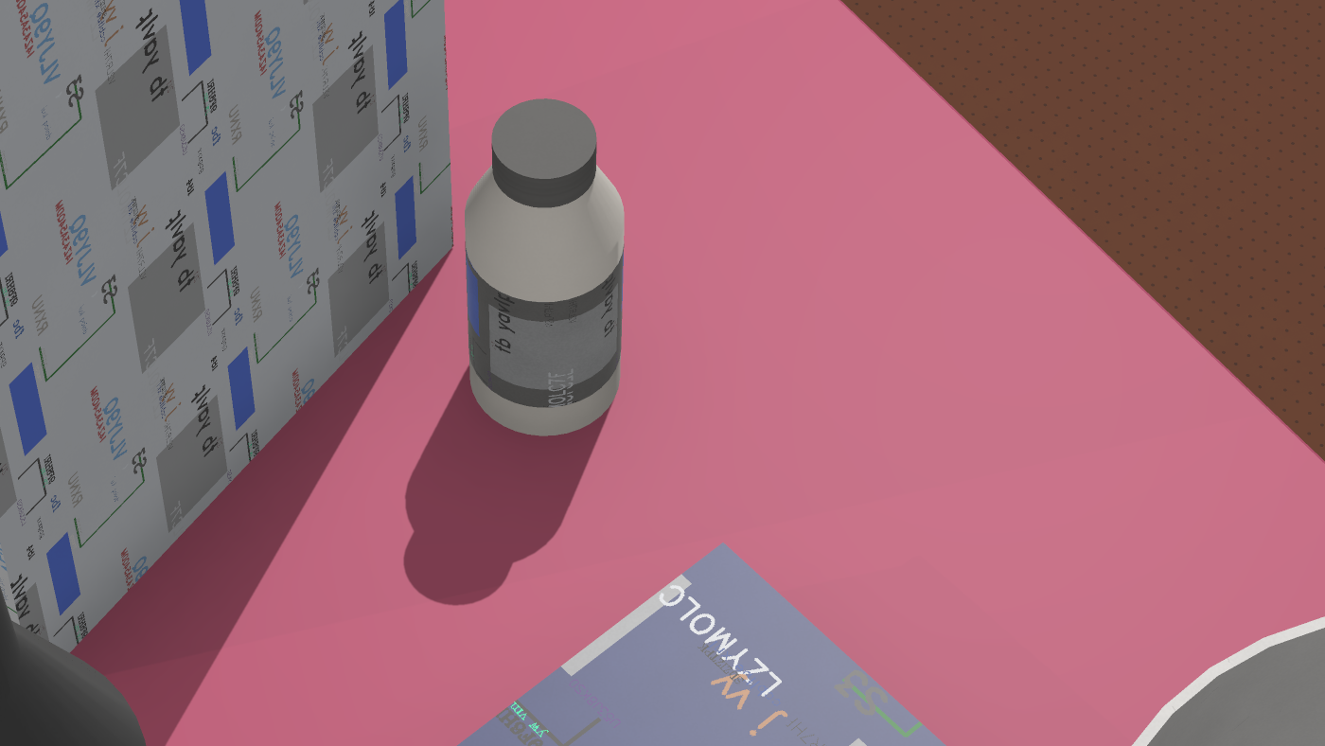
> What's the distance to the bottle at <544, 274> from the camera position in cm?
97.4
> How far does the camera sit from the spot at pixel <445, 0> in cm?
114.5
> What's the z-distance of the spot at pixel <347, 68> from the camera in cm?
95.6
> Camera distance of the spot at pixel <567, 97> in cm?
112.0
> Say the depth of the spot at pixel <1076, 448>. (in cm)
104.1
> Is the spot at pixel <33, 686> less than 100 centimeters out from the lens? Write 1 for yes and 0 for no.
1
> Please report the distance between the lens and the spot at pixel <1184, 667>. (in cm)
99.5
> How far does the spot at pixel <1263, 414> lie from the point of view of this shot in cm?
105.0
